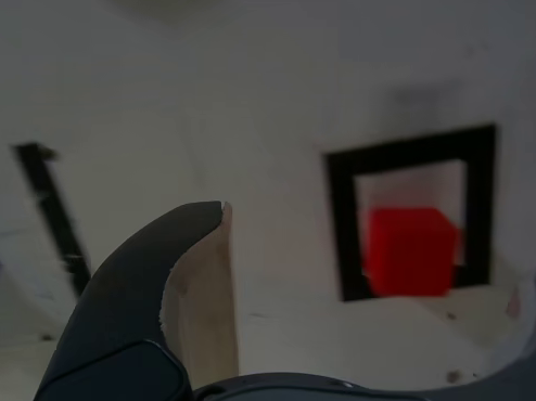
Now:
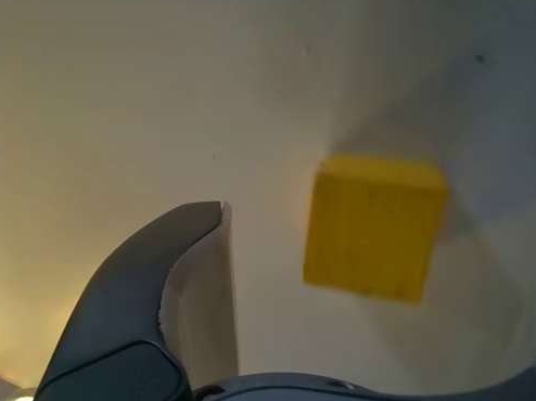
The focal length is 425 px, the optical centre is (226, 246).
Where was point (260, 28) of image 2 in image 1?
out of view
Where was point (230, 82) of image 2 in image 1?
out of view
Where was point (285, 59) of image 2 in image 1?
out of view
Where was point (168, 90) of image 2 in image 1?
out of view
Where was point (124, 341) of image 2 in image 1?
on the gripper
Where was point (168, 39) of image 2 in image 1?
out of view
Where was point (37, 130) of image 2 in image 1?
out of view
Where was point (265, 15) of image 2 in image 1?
out of view
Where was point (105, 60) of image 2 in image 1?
out of view
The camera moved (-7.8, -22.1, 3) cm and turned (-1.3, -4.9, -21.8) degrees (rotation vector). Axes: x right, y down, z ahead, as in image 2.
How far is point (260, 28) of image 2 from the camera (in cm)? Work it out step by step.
Match in image 1: out of view, so can't triangulate
Depth by eye ≈ 16.0 cm
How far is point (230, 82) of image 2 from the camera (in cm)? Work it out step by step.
Match in image 1: out of view, so can't triangulate
Depth by eye ≈ 17.1 cm
